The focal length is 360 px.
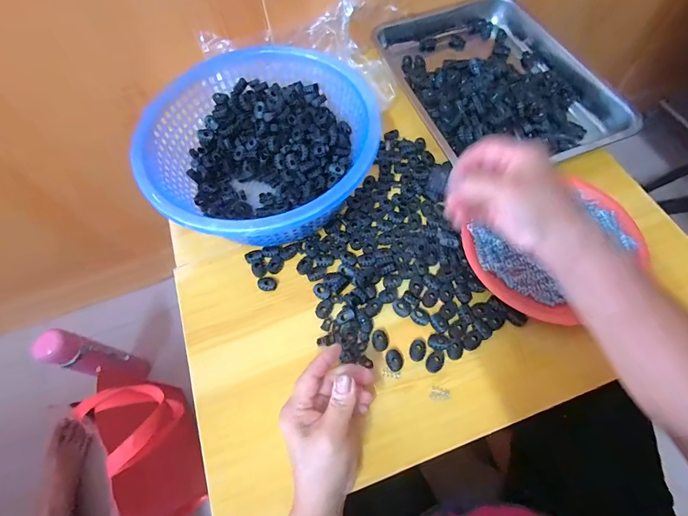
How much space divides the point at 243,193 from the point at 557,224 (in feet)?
1.22

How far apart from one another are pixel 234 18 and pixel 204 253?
0.34 metres

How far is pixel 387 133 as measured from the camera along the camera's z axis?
52.6cm

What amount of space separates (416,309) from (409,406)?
10.2 cm

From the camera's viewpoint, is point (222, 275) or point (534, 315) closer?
point (534, 315)

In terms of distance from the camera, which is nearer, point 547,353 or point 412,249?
point 547,353

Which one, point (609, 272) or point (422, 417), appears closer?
point (609, 272)

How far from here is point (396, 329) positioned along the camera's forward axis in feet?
1.30

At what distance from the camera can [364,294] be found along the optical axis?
411 mm

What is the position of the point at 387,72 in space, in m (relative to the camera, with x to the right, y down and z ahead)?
(0.067, -0.282, 0.545)

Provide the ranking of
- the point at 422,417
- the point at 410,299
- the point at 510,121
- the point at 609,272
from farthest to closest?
the point at 510,121
the point at 410,299
the point at 422,417
the point at 609,272

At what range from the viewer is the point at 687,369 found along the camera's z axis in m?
0.26

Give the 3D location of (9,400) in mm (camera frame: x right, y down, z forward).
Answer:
(-1175, 501, 1260)

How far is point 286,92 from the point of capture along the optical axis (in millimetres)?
490

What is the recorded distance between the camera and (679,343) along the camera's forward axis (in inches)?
10.29

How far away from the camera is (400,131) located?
1.767 ft

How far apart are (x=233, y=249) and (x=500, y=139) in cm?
35.7

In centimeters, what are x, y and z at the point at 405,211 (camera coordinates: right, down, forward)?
(7.9, -6.0, 46.3)

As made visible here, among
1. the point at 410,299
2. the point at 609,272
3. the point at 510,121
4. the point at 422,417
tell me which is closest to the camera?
the point at 609,272

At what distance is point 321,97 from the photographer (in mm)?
485

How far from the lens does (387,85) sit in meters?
0.55

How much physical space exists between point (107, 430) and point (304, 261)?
0.44 metres

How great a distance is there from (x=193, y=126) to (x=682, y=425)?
0.59 meters
